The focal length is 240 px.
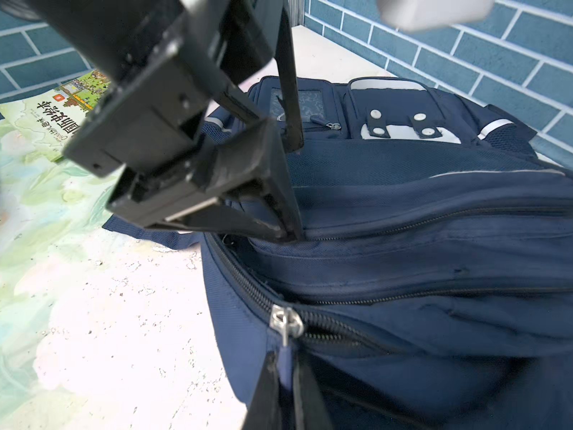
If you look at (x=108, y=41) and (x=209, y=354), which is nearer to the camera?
(x=108, y=41)

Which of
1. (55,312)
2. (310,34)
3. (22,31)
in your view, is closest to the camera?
(55,312)

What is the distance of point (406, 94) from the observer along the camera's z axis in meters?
0.401

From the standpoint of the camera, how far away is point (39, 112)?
42.5 centimetres

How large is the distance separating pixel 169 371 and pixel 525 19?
61.5 centimetres

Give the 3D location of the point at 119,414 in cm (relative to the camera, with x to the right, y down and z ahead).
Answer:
(-14.1, 15.7, 19.4)

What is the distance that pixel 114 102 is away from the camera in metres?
0.071

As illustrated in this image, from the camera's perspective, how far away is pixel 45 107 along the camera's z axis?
43.5 centimetres

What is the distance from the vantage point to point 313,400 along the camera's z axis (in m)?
0.068

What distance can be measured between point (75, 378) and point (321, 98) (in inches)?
17.18

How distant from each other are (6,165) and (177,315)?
0.375 m

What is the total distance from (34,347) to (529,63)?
2.323 ft

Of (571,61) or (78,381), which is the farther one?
(571,61)

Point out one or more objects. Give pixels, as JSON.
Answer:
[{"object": "silver zipper slider", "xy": [284, 319]}]

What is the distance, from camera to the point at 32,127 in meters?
0.403

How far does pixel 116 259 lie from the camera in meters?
0.275

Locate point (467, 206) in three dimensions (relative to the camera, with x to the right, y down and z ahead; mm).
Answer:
(103, -4, 139)

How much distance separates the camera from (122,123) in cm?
7.4
